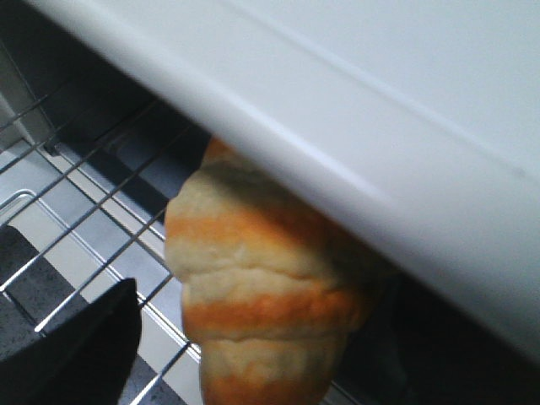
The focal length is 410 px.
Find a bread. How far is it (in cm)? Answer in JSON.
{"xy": [278, 282], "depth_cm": 11.1}
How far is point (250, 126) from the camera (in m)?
0.070
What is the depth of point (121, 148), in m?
0.254
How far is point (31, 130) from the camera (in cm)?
23.4
